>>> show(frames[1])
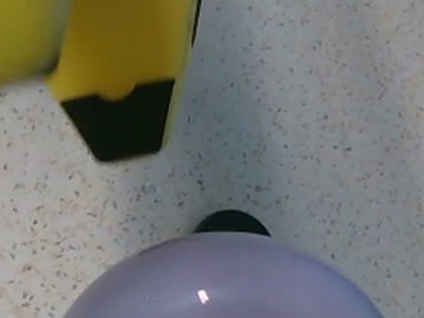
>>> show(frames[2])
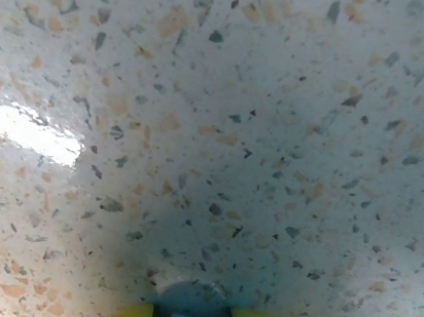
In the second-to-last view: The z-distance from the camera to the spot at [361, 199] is 0.420 m.
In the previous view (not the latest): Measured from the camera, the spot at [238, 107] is 0.399 m away.
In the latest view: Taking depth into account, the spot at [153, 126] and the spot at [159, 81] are 0.008 m apart.
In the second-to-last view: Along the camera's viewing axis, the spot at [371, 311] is 0.078 m out.
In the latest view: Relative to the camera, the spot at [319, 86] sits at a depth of 0.070 m.
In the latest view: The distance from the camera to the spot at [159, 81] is 0.069 m.
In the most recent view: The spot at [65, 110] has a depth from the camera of 0.070 m.
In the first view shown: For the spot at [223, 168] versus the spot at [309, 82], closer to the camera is the spot at [223, 168].
